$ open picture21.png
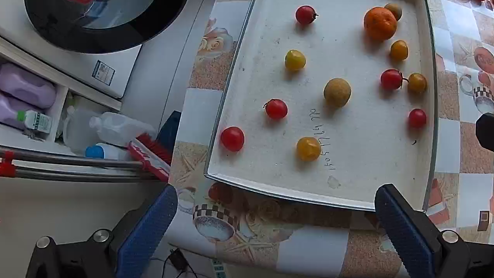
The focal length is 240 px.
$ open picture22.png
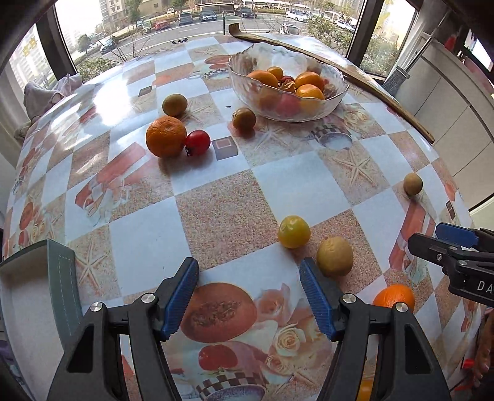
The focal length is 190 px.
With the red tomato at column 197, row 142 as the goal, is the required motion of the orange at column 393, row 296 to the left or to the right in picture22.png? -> left
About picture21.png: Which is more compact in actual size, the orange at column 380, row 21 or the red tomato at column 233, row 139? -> red tomato
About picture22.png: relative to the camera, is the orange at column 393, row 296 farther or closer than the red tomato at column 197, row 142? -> closer
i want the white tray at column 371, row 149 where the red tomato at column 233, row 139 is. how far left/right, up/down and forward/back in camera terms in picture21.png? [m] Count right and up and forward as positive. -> [-0.137, 0.012, -0.001]
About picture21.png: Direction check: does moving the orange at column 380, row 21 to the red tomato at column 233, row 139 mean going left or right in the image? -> left
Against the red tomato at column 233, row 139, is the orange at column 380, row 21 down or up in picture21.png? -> up
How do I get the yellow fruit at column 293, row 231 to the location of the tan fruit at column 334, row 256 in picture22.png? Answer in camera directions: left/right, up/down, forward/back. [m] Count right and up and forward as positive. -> [0.025, -0.015, -0.010]
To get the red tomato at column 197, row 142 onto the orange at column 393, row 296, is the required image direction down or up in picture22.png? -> down
